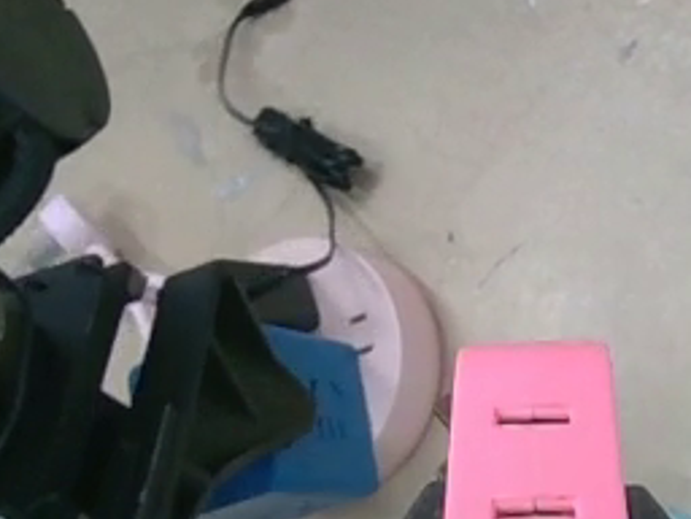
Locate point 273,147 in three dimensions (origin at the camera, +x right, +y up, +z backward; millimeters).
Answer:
(-29, 50, -539)

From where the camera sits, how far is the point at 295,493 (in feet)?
1.324

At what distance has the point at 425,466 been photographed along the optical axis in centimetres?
45.8

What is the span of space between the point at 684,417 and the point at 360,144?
0.190 m

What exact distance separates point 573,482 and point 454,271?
1.208ft

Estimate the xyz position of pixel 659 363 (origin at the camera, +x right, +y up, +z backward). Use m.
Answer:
(0.115, -0.038, -0.418)

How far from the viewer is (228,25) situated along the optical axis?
1.895ft

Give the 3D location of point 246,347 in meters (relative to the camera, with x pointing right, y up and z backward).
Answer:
(-0.028, -0.027, -0.368)

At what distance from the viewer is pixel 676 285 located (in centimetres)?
42.2

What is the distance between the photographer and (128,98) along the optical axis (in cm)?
59.9

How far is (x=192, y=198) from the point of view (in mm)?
560

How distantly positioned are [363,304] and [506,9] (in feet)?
0.469

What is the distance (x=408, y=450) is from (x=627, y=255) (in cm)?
11.4

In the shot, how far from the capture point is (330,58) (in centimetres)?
53.8

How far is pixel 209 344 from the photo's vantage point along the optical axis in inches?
13.39

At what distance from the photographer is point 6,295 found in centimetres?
32.5
